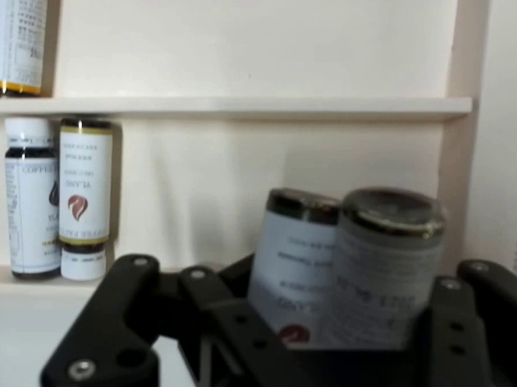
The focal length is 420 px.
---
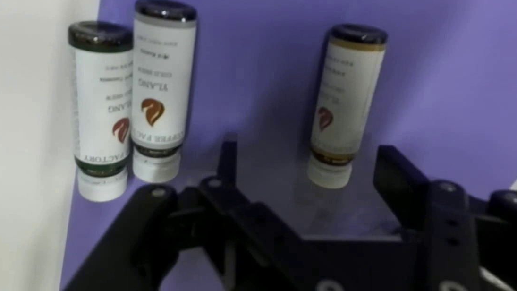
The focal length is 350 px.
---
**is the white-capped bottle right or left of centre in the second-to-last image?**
left

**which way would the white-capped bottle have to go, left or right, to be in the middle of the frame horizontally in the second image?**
left

